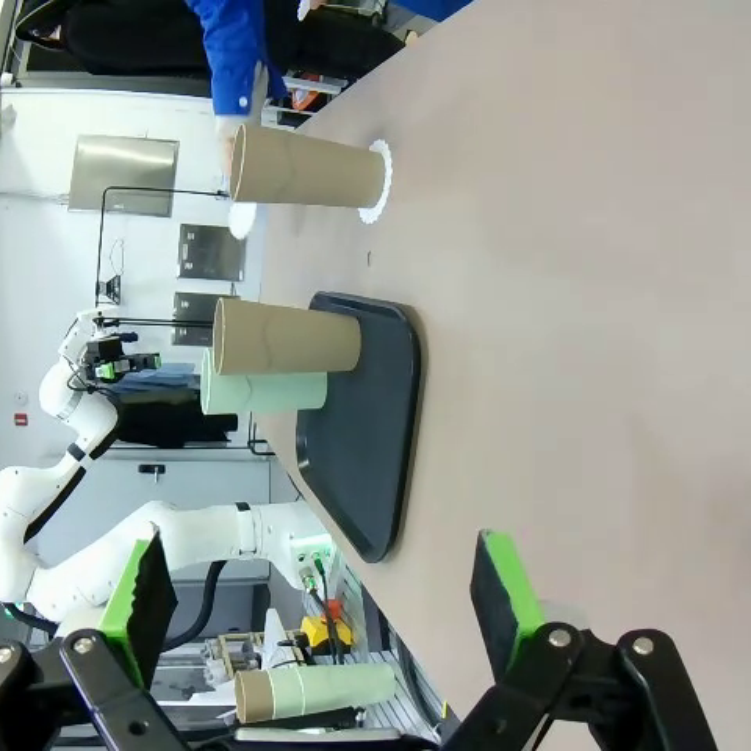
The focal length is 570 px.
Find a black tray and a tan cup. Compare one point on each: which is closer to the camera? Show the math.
Black tray: at (354, 445), depth: about 63.5 cm
Tan cup: at (277, 165), depth: about 53.4 cm
Comparison: 53.4 < 63.5
Answer: tan cup
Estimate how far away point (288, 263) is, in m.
0.96
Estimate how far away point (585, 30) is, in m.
0.28
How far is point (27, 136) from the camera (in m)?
3.55
